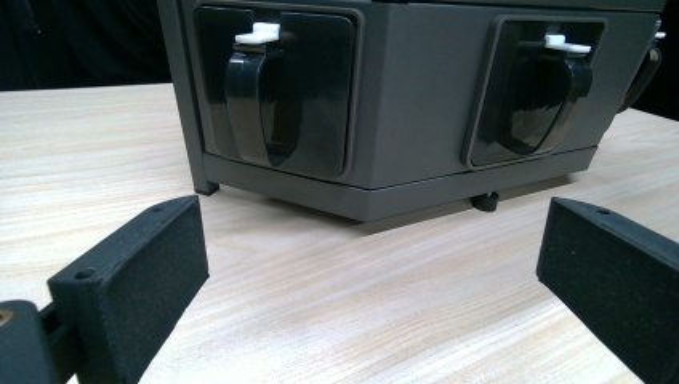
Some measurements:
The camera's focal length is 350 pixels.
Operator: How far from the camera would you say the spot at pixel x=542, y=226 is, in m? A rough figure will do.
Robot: 0.22 m
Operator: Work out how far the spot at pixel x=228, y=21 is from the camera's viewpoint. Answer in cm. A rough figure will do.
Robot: 15 cm
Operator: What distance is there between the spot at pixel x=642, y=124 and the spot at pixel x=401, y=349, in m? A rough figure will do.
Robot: 0.48 m
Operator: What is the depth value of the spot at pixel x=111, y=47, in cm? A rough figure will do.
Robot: 175 cm
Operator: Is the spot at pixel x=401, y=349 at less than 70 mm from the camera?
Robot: no
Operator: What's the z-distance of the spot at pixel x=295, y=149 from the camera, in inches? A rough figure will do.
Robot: 7 in
